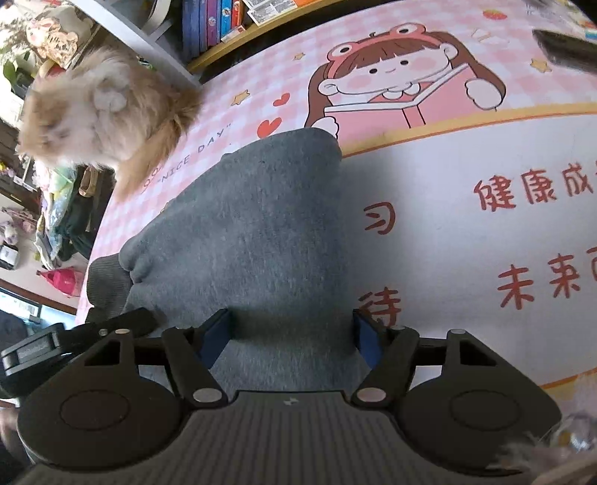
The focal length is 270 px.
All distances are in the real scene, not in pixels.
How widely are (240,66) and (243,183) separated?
44.2cm

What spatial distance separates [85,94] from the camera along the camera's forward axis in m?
0.343

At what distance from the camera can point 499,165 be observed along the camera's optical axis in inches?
5.85

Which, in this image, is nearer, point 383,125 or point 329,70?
point 383,125

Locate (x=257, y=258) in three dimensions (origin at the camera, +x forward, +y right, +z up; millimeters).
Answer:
(132, -15, -5)

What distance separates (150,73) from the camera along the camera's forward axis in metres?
0.410

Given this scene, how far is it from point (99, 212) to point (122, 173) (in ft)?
0.444

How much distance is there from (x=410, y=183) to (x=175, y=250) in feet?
0.540

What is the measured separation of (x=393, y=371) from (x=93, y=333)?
0.171 m

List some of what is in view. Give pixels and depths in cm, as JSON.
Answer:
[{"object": "grey garment", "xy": [243, 224], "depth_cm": 13.8}, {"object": "fluffy animal", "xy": [105, 108], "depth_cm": 36.2}, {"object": "pink table mat", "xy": [466, 224], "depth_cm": 15.1}]

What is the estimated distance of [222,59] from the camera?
49.6 cm

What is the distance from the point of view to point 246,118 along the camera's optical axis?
1.113ft

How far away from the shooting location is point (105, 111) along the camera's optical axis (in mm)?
364

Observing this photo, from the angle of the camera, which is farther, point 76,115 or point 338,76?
point 76,115

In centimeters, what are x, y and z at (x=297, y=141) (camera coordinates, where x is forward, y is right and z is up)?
(13.9, 0.5, 5.6)

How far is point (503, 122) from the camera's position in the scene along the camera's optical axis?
154 mm

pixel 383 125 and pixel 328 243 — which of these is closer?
pixel 328 243

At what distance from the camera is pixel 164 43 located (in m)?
0.458
